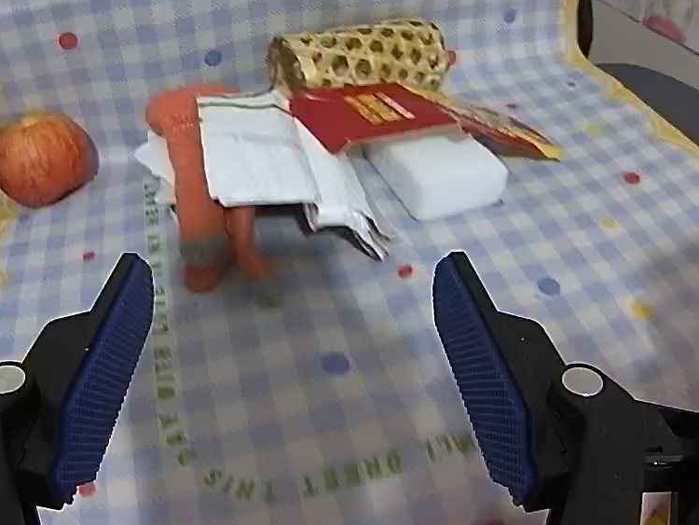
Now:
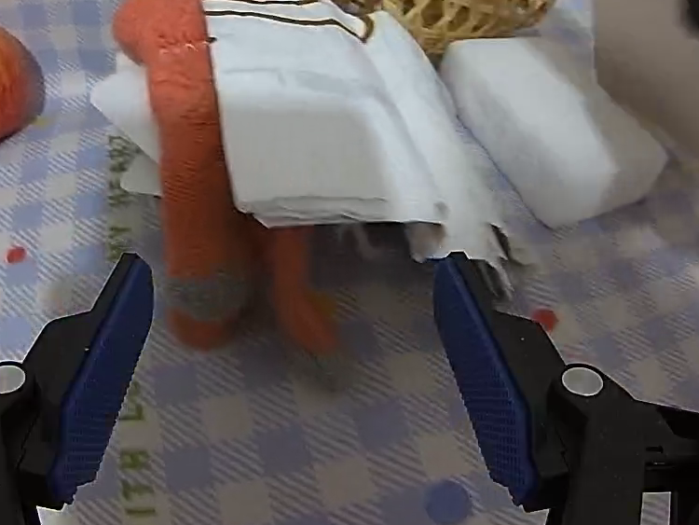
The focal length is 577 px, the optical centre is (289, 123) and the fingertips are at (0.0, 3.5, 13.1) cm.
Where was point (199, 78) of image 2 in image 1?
[195, 142]
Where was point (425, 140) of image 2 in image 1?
[319, 169]
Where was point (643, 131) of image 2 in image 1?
[495, 158]
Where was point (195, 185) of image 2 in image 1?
[194, 203]
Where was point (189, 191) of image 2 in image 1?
[191, 207]
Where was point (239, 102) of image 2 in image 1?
[214, 152]
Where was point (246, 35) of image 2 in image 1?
[218, 117]
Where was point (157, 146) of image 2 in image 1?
[173, 183]
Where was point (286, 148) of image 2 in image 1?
[240, 179]
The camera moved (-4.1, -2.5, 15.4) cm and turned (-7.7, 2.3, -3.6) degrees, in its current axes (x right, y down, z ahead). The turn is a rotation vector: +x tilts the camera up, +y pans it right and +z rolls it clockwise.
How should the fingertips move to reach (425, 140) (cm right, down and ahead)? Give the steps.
Match in image 1: (319, 169)
Lens distortion: small
Without the rotation = (319, 169) rotated by (7.7, -2.3, 3.6) degrees = (295, 92)
Disparity in x = 295 - 425 = -130 px
Pixels from centre = 295 - 289 = 6 px
Depth = (focal length · move right - pixels from centre · move ahead) / disparity = (577 · (-4.1) - 6 · 15.4) / (-130) = (-2365.7 - 92.4) / (-130) = -2458.1 / (-130) = 18.9 cm
Right of the camera = (x - centre x) · depth / focal length = (425 - 289) · 18.9 / 577 = 4.5 cm
Down from the camera = (y - centre y) · depth / focal length = (140 - 123) · 18.9 / 577 = 0.6 cm
Offset = (right, down, depth) - fingertips = (4.5, 0.6, 18.9) - (0.0, 3.5, 13.1) = (4.5, -2.9, 5.8) cm
If I closed now, would that point be between the fingertips? no
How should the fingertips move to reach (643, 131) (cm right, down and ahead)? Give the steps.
Match in image 1: (495, 158)
Lens distortion: too large to triangulate
Depth by eye ≈ 23.2 cm
Right of the camera ≈ 16.5 cm
Down from the camera ≈ 0.4 cm
Offset = (right, down, depth) - fingertips = (16.5, 0.4, 23.2) - (0.0, 3.5, 13.1) = (16.5, -3.1, 10.1) cm
If I closed now, would that point be between the fingertips? no
